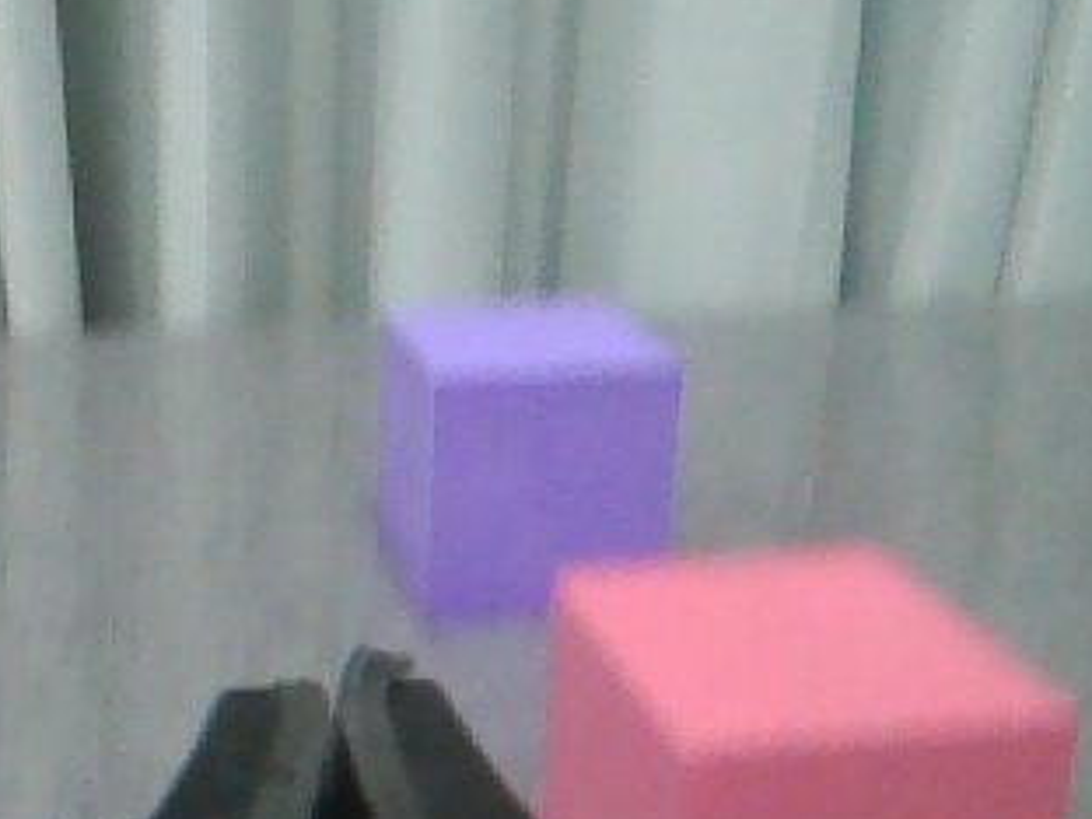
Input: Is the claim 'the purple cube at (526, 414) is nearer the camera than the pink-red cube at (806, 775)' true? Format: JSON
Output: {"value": "no"}
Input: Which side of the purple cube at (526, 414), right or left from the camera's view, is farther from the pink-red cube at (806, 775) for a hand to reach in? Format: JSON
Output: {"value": "left"}
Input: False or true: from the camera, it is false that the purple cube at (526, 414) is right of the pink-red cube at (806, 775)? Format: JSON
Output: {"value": "true"}
